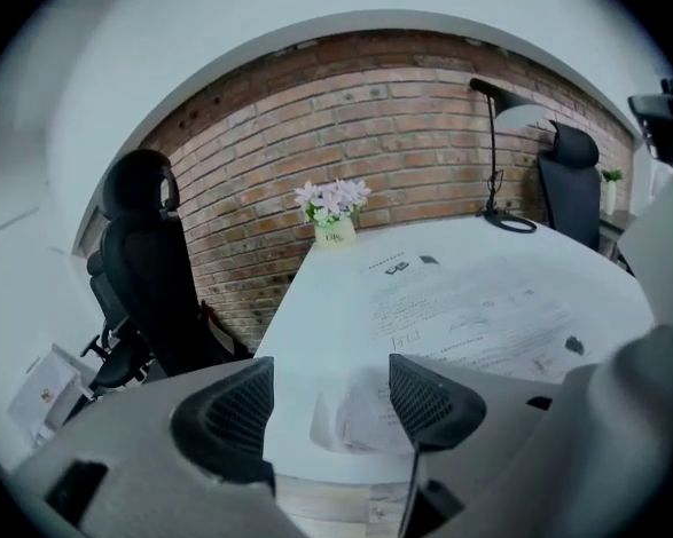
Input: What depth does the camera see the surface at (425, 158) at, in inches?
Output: Estimated at 19.3 inches.
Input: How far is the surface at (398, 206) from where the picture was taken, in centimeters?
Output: That's 57.6 centimeters.
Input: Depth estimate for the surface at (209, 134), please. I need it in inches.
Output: Around 18.4 inches.
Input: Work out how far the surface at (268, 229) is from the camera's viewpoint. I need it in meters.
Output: It's 0.640 meters away.
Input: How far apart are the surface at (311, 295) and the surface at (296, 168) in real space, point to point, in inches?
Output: Close to 18.0 inches.
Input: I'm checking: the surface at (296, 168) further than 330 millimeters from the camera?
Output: Yes.
